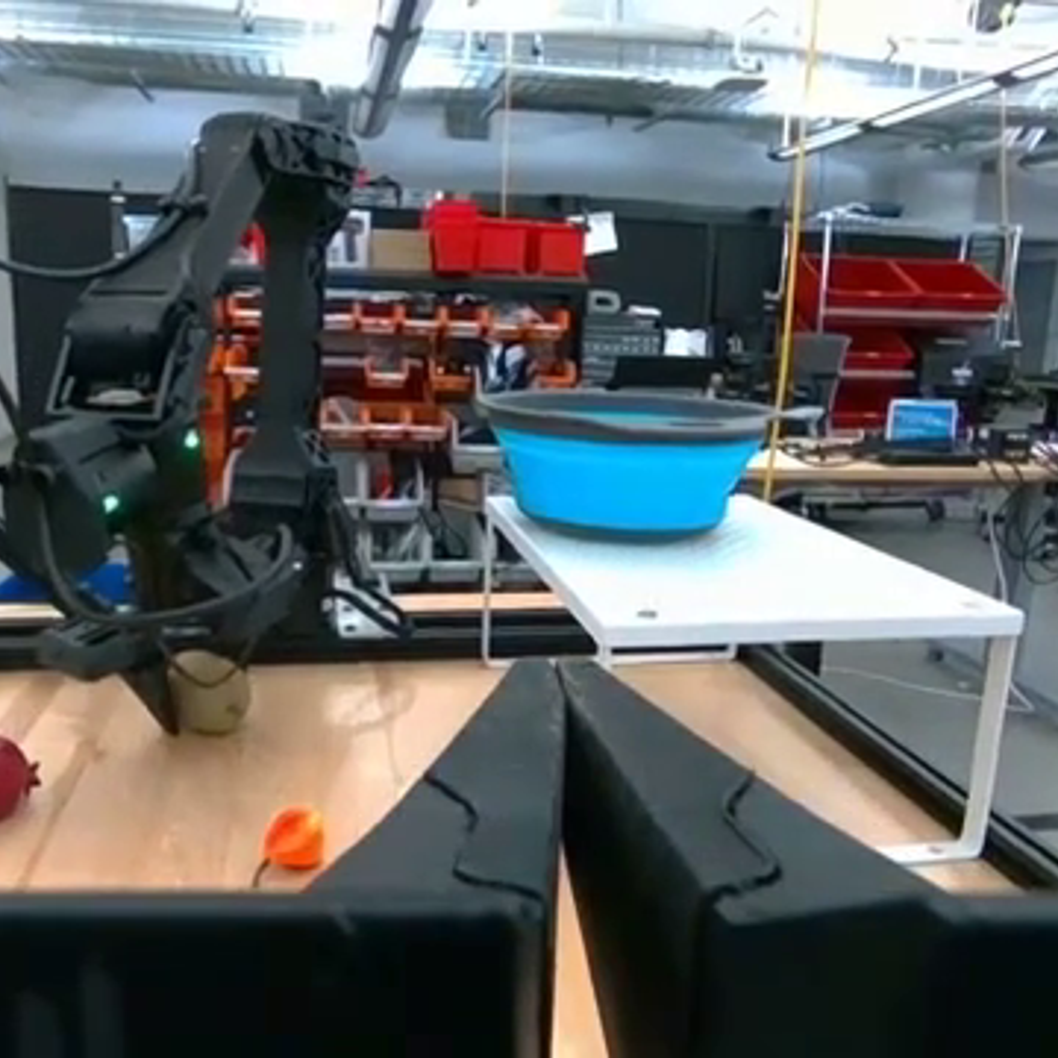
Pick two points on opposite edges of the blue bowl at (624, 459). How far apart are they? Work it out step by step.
Physical span ≈ 14.8 cm
Edges: (506, 462), (747, 462)
Span in pixels = 747 - 506 = 241 px
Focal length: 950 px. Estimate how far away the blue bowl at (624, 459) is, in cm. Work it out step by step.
Depth = focal length * physical span / span in pixels = 950 * 14.8 / 241 = 58.3 cm
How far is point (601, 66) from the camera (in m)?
4.714
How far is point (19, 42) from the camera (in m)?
4.593
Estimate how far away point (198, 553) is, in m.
0.571
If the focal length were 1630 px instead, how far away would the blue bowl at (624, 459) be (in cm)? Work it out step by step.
Depth = focal length * physical span / span in pixels = 1630 * 14.8 / 241 = 100.1 cm
